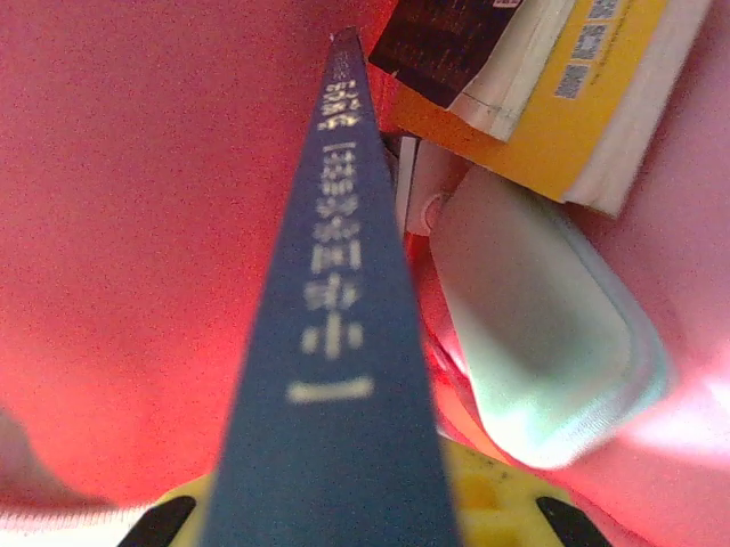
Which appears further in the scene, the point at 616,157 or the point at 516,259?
the point at 516,259

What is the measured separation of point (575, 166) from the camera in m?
0.17

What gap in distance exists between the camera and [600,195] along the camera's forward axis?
171mm

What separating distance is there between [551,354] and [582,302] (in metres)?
0.02

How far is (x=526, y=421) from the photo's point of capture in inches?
6.98

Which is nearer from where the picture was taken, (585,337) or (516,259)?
(585,337)

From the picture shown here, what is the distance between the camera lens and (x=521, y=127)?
0.636 ft

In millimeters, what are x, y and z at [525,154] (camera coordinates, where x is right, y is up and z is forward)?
(69, 53, 192)

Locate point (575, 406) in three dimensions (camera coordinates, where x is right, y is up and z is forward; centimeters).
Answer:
(7.5, -4.6, 16.0)

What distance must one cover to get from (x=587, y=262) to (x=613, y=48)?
8.0 centimetres

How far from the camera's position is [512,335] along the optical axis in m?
0.19

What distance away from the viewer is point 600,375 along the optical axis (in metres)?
0.15

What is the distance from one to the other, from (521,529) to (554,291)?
0.14 m

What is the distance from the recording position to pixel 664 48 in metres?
0.15

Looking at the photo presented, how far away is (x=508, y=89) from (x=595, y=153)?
0.149 ft

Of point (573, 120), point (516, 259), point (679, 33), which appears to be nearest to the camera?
point (679, 33)

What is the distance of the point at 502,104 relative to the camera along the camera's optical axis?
0.619 ft

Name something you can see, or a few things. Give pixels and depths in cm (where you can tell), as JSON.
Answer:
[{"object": "pale mint-green oblong pencil case", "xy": [542, 342], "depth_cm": 17.8}, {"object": "yellow-orange paperback", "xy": [587, 97], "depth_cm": 17.2}, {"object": "flat dark navy book", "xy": [332, 342]}]
